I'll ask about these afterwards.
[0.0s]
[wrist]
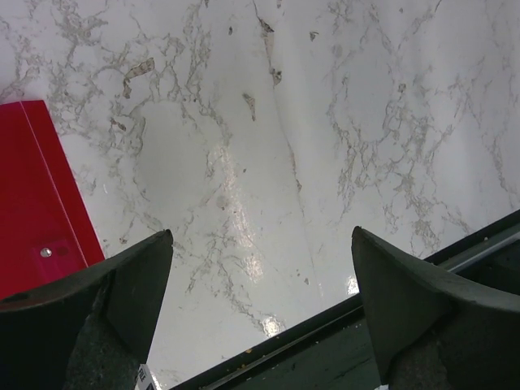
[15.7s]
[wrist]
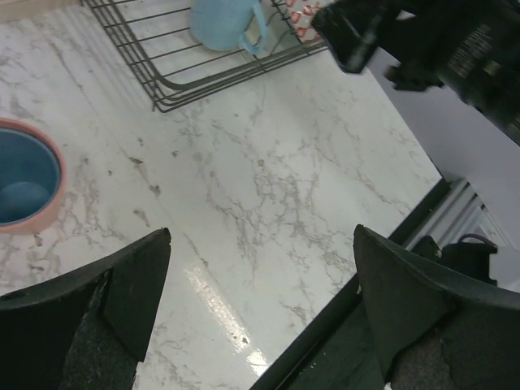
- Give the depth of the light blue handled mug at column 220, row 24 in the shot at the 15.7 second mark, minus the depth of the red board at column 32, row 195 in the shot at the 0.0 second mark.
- 7.9 inches
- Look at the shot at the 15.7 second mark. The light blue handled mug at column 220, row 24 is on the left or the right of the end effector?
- left
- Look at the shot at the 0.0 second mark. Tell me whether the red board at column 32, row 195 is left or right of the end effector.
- left
